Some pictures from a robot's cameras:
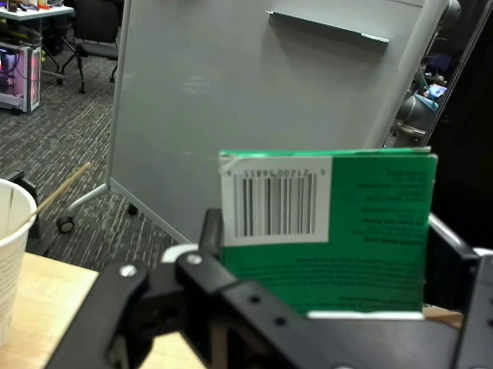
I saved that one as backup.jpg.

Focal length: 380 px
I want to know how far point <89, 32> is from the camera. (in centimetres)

approximately 384.7 cm

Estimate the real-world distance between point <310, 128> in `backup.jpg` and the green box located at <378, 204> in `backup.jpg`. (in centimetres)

approximately 101.6 cm

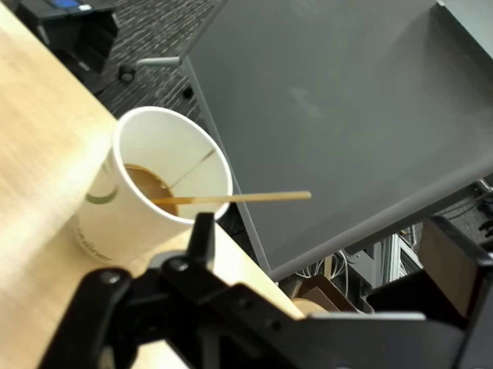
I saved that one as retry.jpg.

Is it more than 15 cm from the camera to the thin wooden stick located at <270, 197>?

yes

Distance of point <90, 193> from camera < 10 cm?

no

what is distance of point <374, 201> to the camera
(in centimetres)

approximately 117.3 cm

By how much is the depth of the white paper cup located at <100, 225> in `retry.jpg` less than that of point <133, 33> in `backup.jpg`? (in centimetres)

129.9 cm

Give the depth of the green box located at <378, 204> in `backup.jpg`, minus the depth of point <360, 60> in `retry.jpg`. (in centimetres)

-105.2 cm

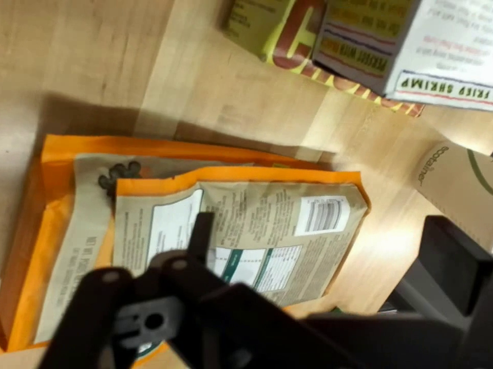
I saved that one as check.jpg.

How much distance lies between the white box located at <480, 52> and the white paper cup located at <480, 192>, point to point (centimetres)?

approximately 20.2 cm

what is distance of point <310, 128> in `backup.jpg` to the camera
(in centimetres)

approximately 113.7 cm

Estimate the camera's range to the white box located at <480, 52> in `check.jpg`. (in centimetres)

approximately 17.4 cm

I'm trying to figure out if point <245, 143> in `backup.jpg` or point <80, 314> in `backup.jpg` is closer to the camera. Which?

point <80, 314> in `backup.jpg`

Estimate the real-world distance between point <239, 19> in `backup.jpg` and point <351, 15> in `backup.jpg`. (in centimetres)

approximately 38.5 cm

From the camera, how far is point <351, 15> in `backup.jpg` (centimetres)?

approximately 97.9 cm

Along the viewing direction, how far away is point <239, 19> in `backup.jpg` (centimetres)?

approximately 120.9 cm

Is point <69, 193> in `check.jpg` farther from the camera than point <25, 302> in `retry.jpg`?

no

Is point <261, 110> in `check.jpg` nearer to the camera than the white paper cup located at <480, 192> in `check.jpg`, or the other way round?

point <261, 110> in `check.jpg`

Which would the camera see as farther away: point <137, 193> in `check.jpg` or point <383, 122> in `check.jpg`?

point <383, 122> in `check.jpg`

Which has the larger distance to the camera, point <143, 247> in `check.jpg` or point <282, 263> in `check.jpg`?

point <282, 263> in `check.jpg`

